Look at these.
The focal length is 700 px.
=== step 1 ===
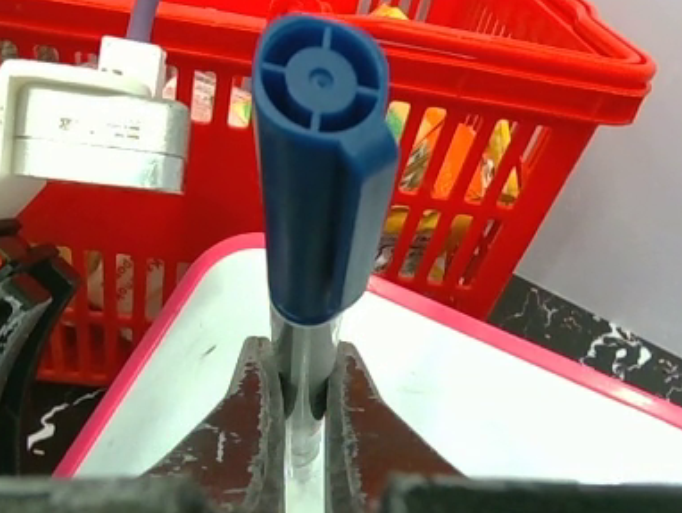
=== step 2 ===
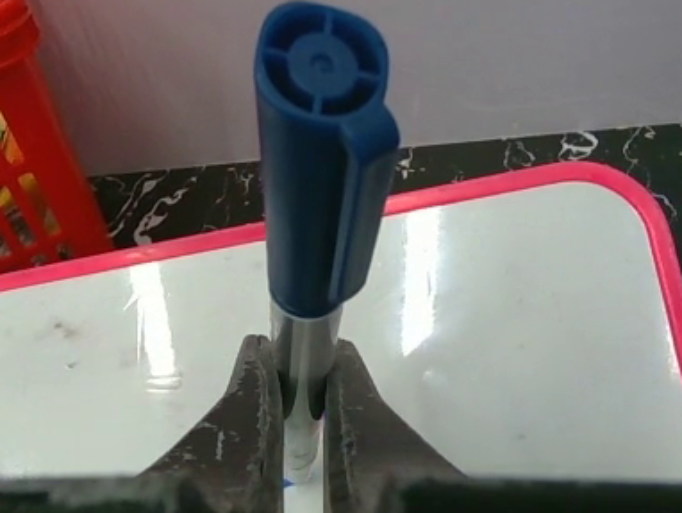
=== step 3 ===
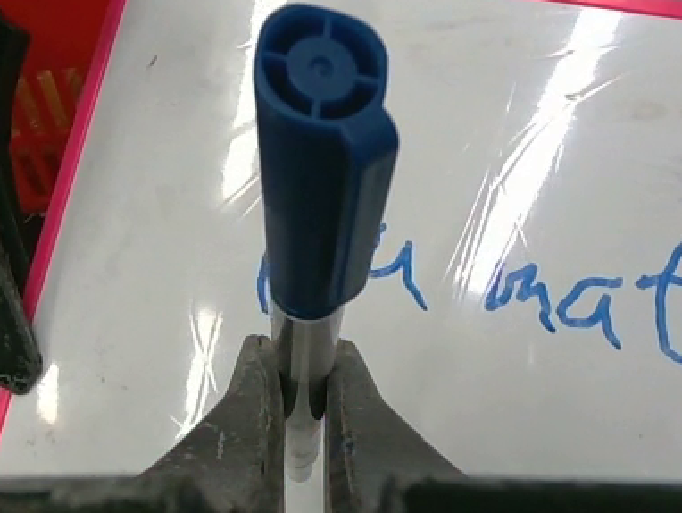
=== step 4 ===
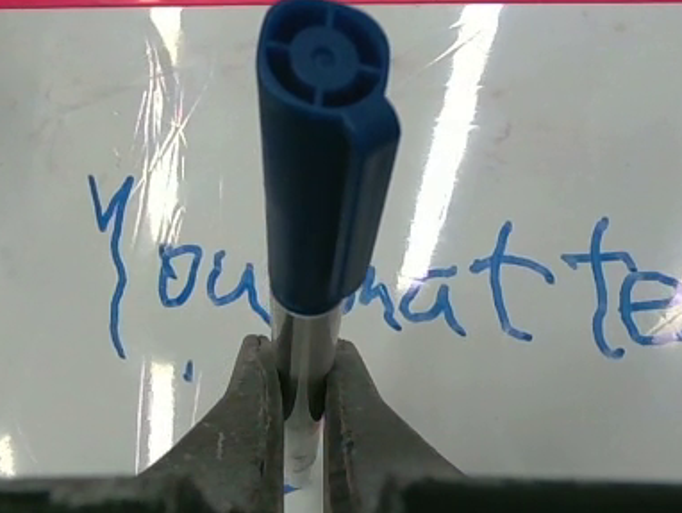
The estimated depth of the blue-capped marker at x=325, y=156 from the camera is 66mm.
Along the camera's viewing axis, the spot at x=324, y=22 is 64mm out.
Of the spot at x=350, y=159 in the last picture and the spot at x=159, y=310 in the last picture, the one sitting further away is the spot at x=159, y=310 in the last picture.
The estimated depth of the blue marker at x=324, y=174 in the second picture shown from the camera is 66mm.
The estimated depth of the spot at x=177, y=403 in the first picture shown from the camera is 218mm.
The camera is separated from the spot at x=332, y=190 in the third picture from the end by 67mm.
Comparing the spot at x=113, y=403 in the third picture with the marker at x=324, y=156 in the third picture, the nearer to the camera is the marker at x=324, y=156 in the third picture.
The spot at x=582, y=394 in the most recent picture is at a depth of 194mm.
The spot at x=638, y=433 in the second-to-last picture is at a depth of 196mm.
